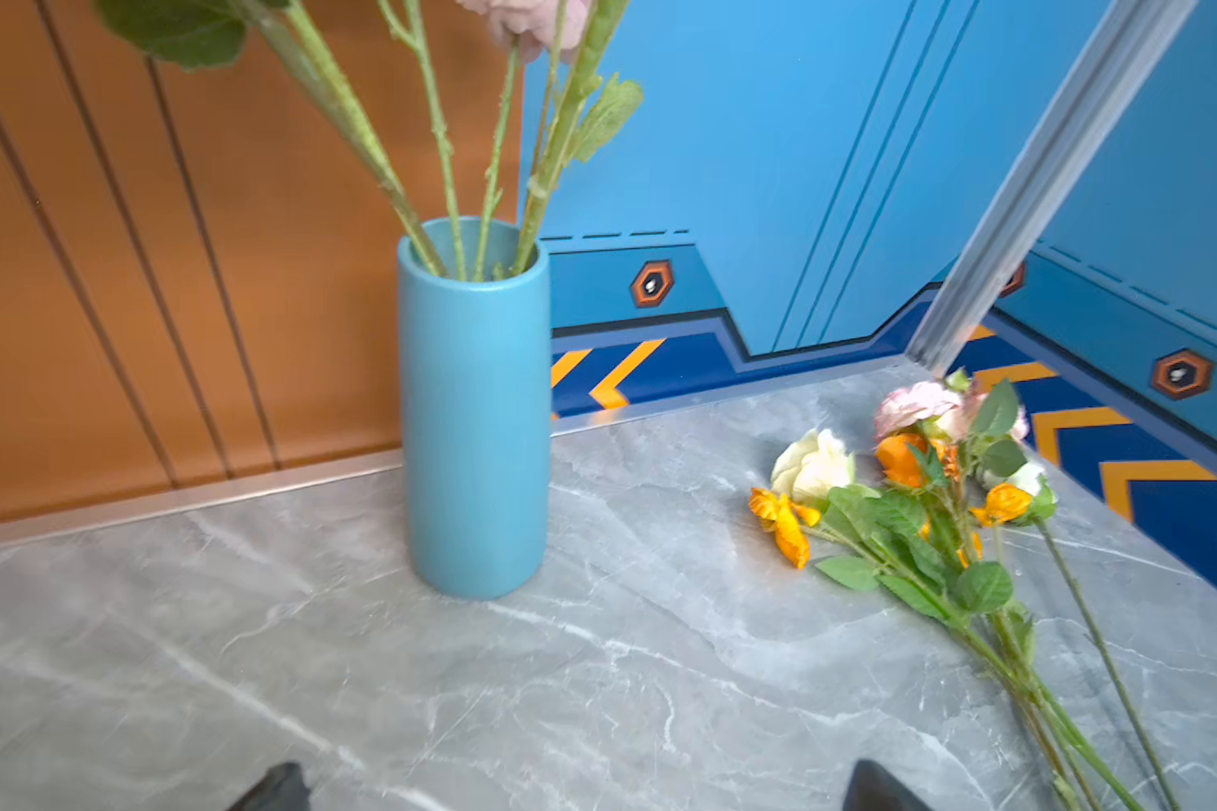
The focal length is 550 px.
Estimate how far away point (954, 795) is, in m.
0.34
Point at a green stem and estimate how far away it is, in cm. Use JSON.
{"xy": [307, 59], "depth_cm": 15.8}
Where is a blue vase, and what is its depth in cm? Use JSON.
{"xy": [475, 328], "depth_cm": 24.9}
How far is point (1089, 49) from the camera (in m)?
0.53
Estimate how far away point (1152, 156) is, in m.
0.53
